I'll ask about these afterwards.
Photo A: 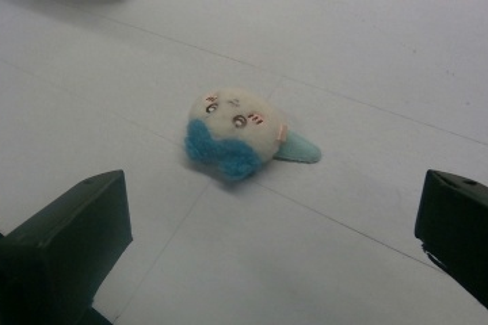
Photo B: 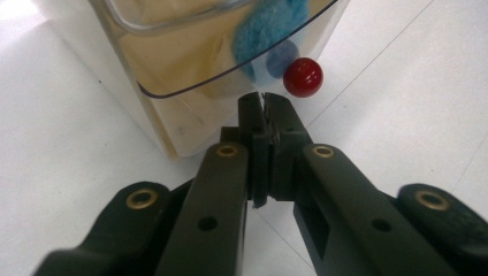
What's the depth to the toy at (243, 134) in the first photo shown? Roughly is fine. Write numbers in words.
seven inches
